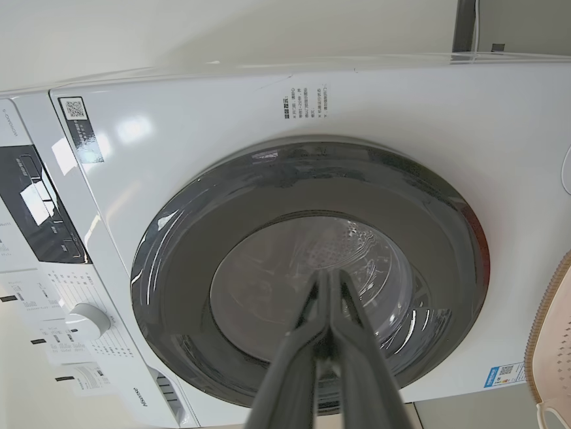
Q1. Check whether the width of the white dial at (87, 322) is under 80 millimeters.
A1. yes

Q2. Work out how far the white washing machine at (423, 170) is from the white dial at (87, 322). (in millimetres)
A2. about 522 millimeters

Q3. The white dial at (87, 322) or the white washing machine at (423, 170), farther from camera?
A3. the white dial

